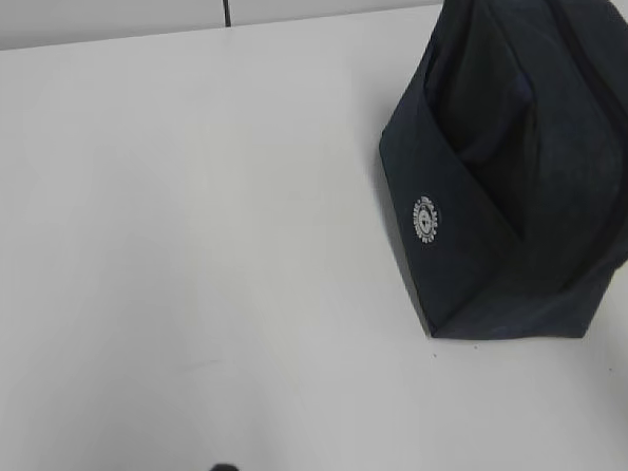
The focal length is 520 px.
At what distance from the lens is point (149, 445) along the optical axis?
1.052 feet

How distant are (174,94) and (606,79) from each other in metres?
0.342

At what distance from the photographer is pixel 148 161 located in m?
0.425

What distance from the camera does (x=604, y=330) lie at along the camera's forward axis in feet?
1.192

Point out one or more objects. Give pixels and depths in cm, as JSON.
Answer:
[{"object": "lunch bag", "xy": [520, 179], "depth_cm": 25.5}, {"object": "round white logo", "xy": [429, 219], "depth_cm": 34.0}]

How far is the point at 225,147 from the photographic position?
1.421 feet

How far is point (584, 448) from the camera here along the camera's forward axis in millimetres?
324

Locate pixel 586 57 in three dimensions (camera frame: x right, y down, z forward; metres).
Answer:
(0.137, -0.089, 0.259)

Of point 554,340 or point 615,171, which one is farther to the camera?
point 554,340

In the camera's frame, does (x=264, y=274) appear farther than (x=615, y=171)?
Yes

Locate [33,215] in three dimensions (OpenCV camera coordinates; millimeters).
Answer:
(-212, -15, 398)

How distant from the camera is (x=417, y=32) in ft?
1.670

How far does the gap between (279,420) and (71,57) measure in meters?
0.371

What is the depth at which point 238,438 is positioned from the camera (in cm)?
32.3

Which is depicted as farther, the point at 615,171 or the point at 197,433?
the point at 197,433

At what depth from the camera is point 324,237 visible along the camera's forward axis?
39.1cm

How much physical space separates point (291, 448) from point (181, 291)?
13.1cm

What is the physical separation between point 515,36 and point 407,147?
0.114 m
